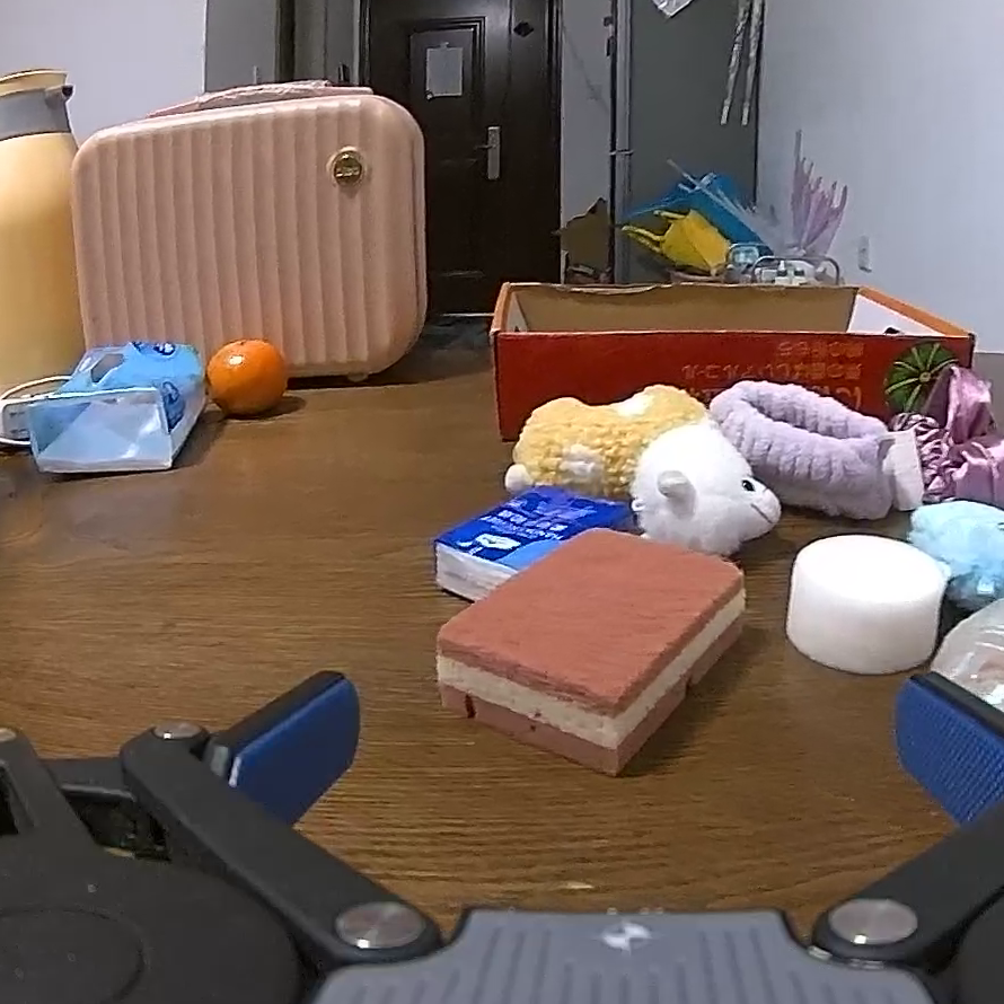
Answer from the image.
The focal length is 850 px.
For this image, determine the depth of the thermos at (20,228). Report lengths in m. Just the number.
0.574
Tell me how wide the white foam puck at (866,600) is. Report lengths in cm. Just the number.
5.8
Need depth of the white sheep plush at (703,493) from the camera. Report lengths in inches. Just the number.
14.2
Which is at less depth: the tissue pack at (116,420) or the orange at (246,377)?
tissue pack
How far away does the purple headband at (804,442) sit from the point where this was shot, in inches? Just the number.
16.0
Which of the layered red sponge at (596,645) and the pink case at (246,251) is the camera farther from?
pink case
